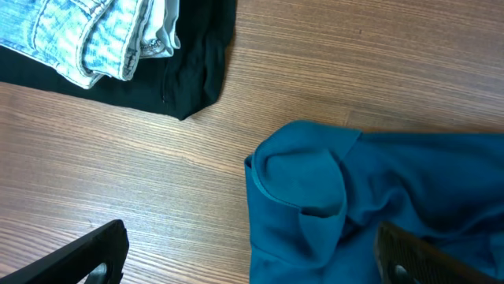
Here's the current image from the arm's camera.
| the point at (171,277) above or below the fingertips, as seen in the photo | below |
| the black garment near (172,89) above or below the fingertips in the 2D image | above |
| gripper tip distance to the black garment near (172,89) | 18.8 centimeters |
